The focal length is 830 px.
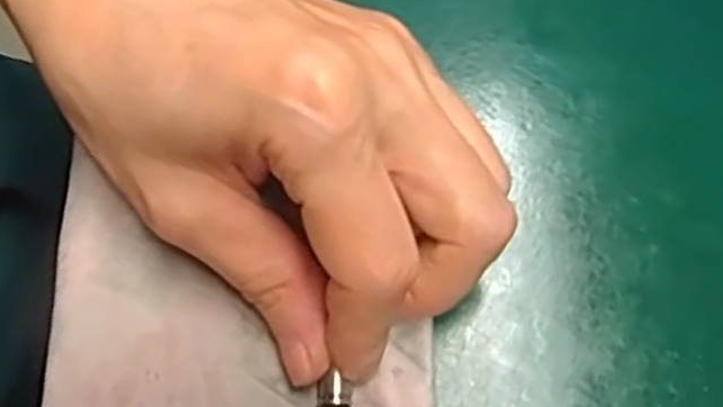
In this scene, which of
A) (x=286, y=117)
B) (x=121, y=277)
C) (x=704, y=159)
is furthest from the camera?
(x=704, y=159)

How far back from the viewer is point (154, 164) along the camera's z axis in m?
0.174

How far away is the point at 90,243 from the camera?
205 mm

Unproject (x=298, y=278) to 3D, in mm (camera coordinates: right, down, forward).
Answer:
(-13, 16, 186)

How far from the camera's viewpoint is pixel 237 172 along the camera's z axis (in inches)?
7.01

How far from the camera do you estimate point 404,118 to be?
16.7 cm

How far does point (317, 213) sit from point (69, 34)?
65 millimetres

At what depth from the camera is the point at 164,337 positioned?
0.198 meters

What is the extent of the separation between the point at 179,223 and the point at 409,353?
6.2cm

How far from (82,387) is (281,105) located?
8.6 centimetres

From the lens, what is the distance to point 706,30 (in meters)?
0.488

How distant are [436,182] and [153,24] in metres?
0.064

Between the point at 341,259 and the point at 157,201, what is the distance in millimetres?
43

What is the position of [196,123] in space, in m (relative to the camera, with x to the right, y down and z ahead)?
(-0.031, -0.016, 0.163)

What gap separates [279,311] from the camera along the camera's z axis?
0.188 m

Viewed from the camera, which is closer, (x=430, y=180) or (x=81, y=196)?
(x=430, y=180)

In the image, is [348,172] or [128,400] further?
[128,400]

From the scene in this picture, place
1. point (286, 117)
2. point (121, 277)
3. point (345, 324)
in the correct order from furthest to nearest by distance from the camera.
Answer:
point (121, 277) → point (345, 324) → point (286, 117)

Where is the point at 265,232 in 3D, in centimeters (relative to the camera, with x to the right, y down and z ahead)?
(-2.0, 0.6, 18.4)

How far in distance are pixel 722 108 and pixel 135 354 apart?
435mm

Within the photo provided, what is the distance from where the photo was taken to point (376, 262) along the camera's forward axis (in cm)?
16.0

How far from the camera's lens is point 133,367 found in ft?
0.640

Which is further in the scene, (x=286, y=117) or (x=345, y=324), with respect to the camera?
(x=345, y=324)
